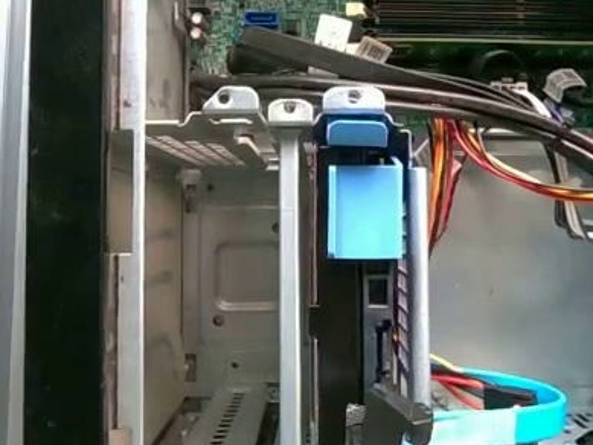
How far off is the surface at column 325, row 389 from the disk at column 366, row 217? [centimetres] Taking depth into account, the disk at column 366, row 217 and the surface at column 325, row 389 are 5.0 centimetres apart.
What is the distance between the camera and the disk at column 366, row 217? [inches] The distance between the lens and the disk at column 366, row 217 is 6.6 inches.
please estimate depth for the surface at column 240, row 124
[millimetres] In camera coordinates, the surface at column 240, row 124 has a depth of 191 millimetres.
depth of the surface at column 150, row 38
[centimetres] In this image, the depth of the surface at column 150, row 38 is roughly 25.3 centimetres.
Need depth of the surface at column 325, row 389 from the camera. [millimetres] The camera sees the surface at column 325, row 389 at a depth of 171 millimetres.
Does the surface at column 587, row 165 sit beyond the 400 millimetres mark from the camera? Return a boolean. False
